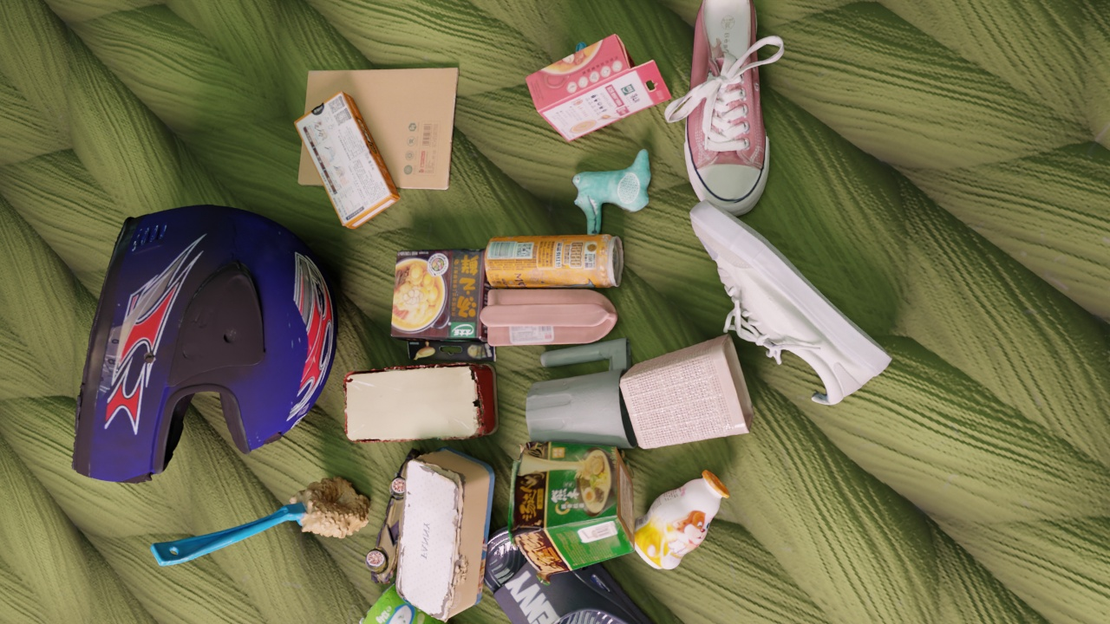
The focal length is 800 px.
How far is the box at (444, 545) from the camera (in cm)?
86.4
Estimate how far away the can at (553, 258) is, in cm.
87.6
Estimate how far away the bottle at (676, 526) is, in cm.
81.8
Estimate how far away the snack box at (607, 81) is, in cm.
84.1
